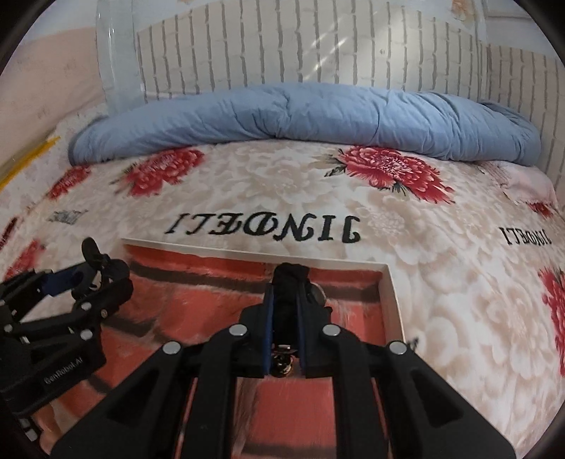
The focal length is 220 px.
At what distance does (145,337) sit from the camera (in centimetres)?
17.0

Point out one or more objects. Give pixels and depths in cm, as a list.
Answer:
- flowered bedspread (247,190): 37.0 cm
- blue quilt (300,117): 51.5 cm

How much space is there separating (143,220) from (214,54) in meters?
0.886

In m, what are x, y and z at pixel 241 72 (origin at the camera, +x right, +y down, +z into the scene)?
(-0.190, -0.718, 0.776)

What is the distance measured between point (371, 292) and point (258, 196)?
0.229 meters

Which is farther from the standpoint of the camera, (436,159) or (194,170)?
(436,159)

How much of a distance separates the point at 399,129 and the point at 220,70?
816mm

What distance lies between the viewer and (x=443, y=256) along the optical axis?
0.229 meters

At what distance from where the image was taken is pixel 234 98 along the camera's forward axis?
21.32 inches

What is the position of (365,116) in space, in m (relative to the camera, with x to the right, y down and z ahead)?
(0.219, -0.308, 0.494)

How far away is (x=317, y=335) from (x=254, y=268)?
0.162 metres

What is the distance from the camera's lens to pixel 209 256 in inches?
9.07

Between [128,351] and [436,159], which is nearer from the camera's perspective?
[128,351]

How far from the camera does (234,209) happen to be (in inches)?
12.98

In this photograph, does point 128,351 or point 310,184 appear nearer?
point 128,351

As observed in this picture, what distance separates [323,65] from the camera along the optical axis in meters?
0.729

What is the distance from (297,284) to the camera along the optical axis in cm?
11.7

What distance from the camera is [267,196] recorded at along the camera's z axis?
351 mm
